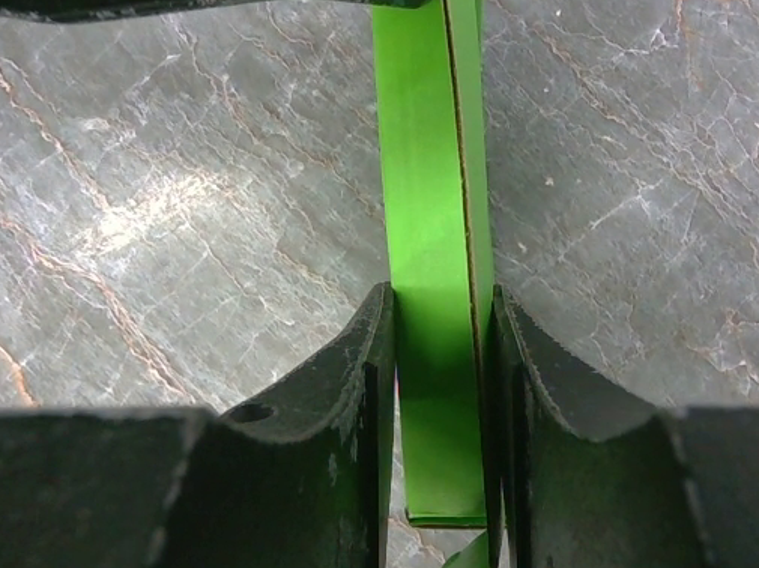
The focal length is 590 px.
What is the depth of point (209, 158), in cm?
21.0
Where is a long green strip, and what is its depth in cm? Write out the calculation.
Position in the image: (429, 45)
Edge pixels: (424, 6), (454, 526)
Size in the image = √((454 - 424)² + (526 - 6)²) = 521 px
Real size ≈ 11.7 cm
Distance from the camera = focal length · real size / size in the image = 590 · 11.7 / 521 = 13.2 cm
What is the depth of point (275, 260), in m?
0.211
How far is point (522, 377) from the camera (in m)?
0.090
